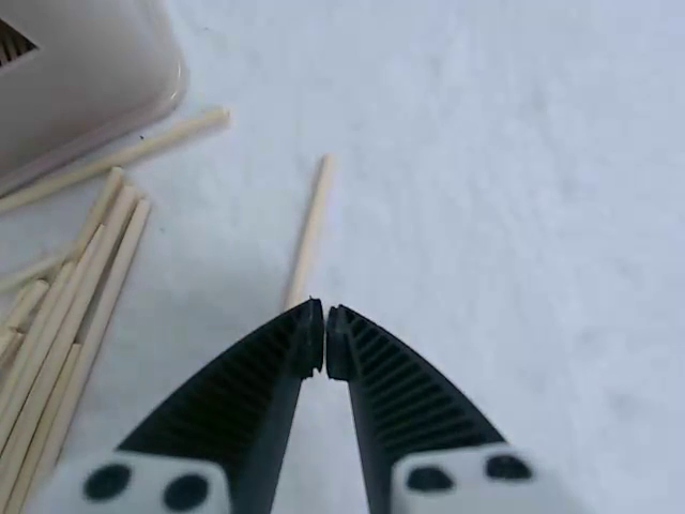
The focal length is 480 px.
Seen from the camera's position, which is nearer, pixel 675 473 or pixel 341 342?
pixel 341 342

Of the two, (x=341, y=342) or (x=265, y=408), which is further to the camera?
(x=341, y=342)

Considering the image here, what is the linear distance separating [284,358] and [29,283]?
0.16 meters

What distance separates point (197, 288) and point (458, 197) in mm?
114

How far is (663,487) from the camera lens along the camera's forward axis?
173 mm

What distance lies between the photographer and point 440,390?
0.10 metres

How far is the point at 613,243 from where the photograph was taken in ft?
0.63

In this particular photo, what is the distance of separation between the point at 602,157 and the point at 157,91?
0.18 metres

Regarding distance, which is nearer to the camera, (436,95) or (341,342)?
(341,342)

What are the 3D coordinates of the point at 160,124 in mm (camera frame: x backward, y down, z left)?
(-214, -55, 77)

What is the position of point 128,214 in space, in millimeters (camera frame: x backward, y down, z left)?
(-209, -15, 89)

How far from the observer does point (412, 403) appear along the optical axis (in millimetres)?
96

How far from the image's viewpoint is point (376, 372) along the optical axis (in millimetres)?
107

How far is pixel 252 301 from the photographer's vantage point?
19.9cm

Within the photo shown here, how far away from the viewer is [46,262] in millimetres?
211

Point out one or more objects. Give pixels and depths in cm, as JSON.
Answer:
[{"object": "single chopstick", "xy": [308, 231], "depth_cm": 20.0}]

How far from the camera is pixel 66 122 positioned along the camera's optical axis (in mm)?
183

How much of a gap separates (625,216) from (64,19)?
206 mm
